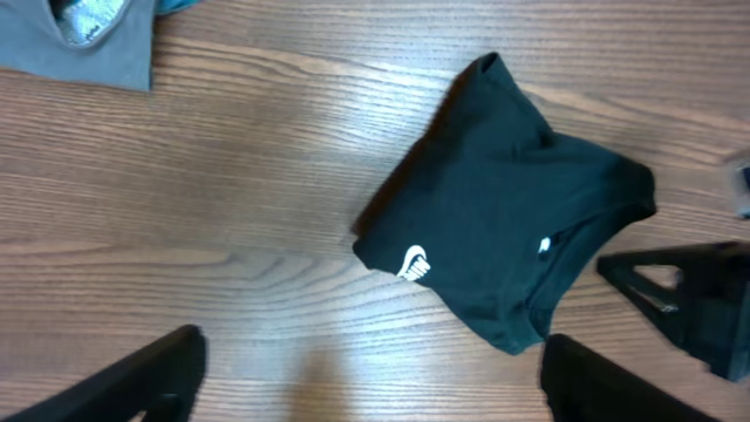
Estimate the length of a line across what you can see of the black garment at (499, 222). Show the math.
Actual size ≈ 17.3 cm
Edges: (442, 298), (565, 135)
Size in pixels = √((565 - 442)² + (298 - 135)²) = 204 px
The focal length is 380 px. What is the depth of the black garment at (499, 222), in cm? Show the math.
Depth = focal length × actual size / size in pixels = 380 × 17.3 / 204 = 32.2 cm
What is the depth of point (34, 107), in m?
0.273
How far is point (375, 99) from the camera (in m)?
0.301
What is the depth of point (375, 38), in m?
0.290
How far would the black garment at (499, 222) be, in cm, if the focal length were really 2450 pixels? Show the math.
Depth = focal length × actual size / size in pixels = 2450 × 17.3 / 204 = 207.8 cm
